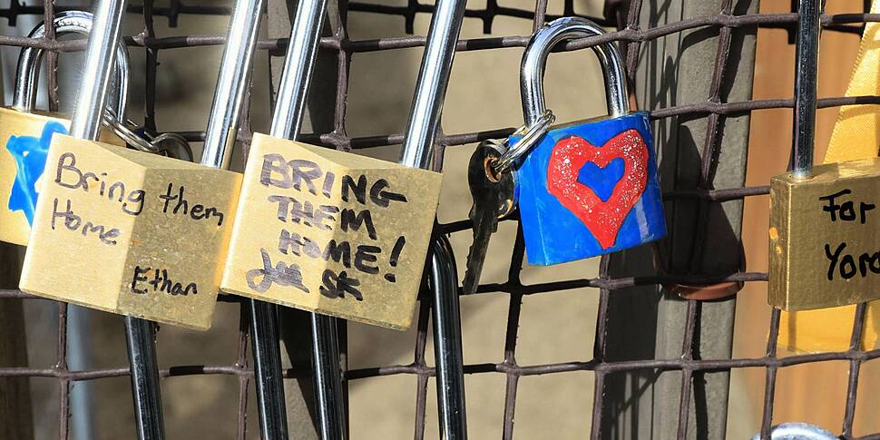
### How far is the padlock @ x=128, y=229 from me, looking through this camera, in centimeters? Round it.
About 33 centimeters

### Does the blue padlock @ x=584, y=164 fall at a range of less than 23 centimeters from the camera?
Nope

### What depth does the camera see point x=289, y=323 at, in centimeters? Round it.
About 42 centimeters

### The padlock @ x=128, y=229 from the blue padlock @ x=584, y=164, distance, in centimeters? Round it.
About 13 centimeters

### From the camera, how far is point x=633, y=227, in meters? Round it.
About 0.37 meters

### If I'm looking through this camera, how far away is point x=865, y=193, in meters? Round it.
About 0.36 meters

